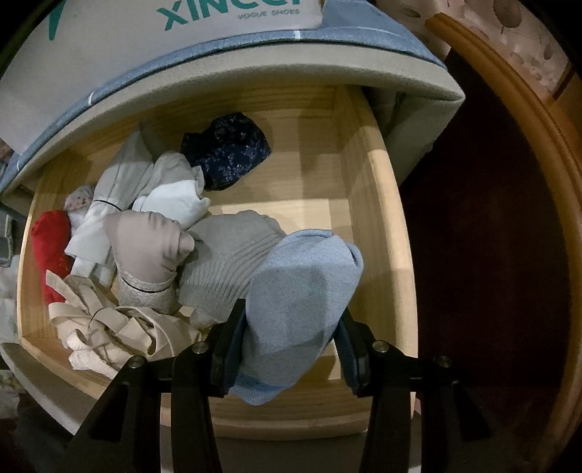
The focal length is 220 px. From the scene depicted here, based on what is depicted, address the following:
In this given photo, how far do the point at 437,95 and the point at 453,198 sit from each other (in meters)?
0.144

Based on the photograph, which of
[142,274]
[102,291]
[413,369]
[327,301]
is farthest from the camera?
[102,291]

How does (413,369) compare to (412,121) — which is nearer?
(413,369)

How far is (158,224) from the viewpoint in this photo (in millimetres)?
121

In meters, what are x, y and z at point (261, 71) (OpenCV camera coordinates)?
(-0.012, -0.077, 0.076)

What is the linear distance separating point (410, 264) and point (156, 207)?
0.599 feet

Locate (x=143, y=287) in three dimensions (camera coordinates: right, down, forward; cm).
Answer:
(-10.2, 2.9, 13.1)

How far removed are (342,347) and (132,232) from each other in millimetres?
137

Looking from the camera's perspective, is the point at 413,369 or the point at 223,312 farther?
the point at 223,312

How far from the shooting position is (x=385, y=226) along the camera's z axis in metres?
0.122

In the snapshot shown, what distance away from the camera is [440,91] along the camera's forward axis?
0.075 metres

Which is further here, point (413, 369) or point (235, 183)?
point (235, 183)

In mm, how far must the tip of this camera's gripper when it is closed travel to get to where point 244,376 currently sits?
49

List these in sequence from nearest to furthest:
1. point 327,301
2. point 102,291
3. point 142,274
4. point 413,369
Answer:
1. point 413,369
2. point 327,301
3. point 142,274
4. point 102,291

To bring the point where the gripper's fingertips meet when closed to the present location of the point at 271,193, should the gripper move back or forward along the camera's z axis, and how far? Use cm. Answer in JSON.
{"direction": "forward", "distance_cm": 7.2}

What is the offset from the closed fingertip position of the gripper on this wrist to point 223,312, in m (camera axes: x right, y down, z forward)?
(-0.047, 0.009, 0.016)

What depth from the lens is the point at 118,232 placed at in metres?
0.119

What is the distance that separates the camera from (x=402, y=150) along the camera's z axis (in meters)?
0.141

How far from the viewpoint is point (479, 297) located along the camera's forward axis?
150 millimetres

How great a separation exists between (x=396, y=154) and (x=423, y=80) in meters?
0.076

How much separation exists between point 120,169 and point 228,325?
0.189 meters

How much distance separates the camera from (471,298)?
0.525 ft

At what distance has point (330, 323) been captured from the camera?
9.4 centimetres

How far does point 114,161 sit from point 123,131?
83mm

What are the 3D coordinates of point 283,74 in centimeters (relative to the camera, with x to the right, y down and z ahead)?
(-0.3, -7.7, 7.8)

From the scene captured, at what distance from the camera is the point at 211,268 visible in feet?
0.481

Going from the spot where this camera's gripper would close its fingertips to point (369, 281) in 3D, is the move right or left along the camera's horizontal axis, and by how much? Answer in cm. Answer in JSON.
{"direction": "right", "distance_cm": 5.6}
